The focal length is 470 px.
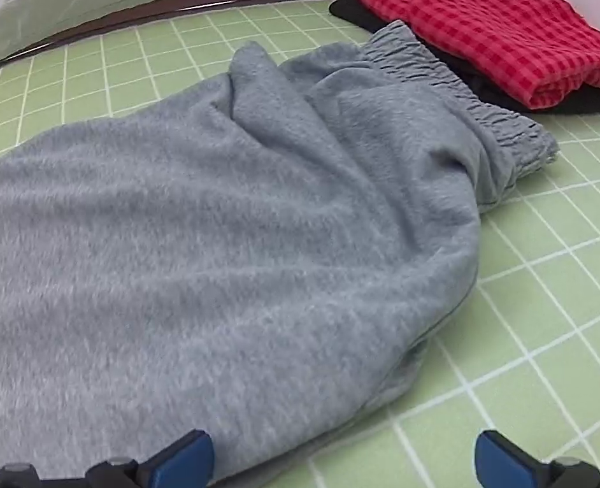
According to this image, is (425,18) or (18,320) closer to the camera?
(18,320)

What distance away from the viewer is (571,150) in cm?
35.2

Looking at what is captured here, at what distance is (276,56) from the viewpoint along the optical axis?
0.422 meters

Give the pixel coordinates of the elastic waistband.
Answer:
(442, 86)

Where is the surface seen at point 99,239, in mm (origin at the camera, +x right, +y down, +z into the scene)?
(-109, -5, 243)

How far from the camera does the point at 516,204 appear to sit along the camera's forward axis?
294 millimetres

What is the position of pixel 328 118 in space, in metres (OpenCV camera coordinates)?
(0.017, -0.081, 0.301)

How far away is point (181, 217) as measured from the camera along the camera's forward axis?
0.830 ft

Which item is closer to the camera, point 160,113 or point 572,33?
point 160,113

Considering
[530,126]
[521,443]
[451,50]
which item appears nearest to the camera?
[521,443]

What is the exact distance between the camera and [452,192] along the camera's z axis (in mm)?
230

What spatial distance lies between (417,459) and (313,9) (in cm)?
50.5

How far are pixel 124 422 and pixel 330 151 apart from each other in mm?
177

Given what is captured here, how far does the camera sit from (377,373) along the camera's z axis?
185mm

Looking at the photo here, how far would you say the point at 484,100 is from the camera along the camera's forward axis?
0.365m

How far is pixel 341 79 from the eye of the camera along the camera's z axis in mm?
323

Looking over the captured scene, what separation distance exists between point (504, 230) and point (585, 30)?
304mm

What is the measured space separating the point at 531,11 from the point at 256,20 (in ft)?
0.953
